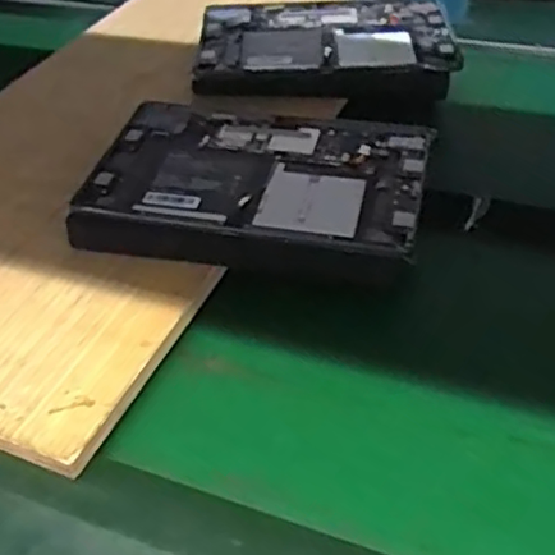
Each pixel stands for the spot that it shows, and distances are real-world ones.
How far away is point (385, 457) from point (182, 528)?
0.410ft

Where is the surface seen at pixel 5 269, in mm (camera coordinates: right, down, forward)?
(-203, -6, 547)

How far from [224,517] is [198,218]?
231mm

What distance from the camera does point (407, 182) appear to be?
57.9 cm

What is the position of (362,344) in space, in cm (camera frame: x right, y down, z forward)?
(6.8, 5.5, 61.8)

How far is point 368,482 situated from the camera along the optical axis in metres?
0.424

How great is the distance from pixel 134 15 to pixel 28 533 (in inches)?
25.60

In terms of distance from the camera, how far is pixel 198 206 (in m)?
0.559

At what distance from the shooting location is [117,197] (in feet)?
1.842

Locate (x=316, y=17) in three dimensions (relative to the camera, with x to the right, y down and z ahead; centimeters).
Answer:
(4.0, -27.6, 81.6)

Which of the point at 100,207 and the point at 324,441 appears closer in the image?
the point at 324,441

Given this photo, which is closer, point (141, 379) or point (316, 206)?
point (141, 379)

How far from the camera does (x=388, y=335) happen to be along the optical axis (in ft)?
2.024

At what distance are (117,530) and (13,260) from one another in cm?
24.4

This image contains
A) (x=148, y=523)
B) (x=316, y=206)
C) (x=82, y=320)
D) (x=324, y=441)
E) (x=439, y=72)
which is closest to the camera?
(x=148, y=523)

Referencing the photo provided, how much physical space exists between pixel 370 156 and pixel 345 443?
0.817ft

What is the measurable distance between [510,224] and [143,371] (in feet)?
1.034

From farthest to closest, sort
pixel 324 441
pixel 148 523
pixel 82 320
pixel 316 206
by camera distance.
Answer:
pixel 316 206 → pixel 82 320 → pixel 324 441 → pixel 148 523

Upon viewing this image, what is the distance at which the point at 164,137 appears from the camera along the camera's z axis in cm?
62.1

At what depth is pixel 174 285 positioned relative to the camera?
52.6 centimetres

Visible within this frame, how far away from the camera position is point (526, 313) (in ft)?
2.045

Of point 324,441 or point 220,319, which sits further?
point 220,319

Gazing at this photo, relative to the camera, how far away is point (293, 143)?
24.42 inches
